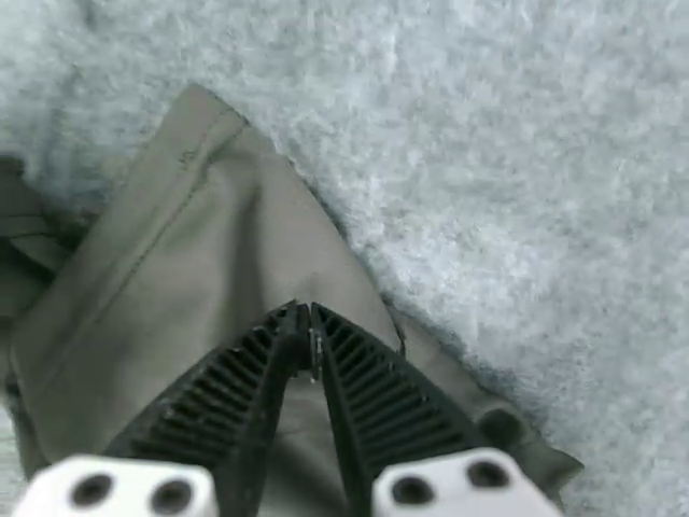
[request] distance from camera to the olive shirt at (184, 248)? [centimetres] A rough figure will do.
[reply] 15 centimetres from the camera.
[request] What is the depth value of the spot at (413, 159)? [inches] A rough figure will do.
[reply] The depth is 6 inches.
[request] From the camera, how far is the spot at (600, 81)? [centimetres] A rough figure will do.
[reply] Approximately 13 centimetres.
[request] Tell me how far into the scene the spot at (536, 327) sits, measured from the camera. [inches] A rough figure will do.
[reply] 7 inches, roughly.
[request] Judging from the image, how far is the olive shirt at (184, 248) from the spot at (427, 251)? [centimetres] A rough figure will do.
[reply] It's about 8 centimetres.
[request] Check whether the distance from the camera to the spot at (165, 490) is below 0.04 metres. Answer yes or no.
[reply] No
